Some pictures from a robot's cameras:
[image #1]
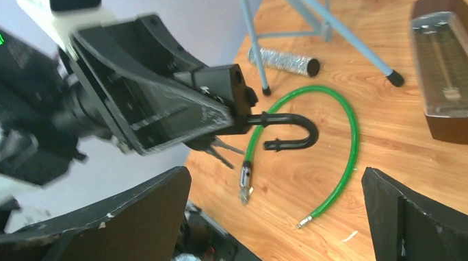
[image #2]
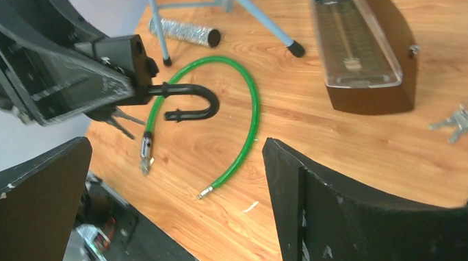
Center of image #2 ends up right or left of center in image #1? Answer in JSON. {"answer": "right"}
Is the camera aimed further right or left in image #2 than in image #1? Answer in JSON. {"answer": "right"}
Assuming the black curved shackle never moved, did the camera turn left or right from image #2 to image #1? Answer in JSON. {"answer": "left"}
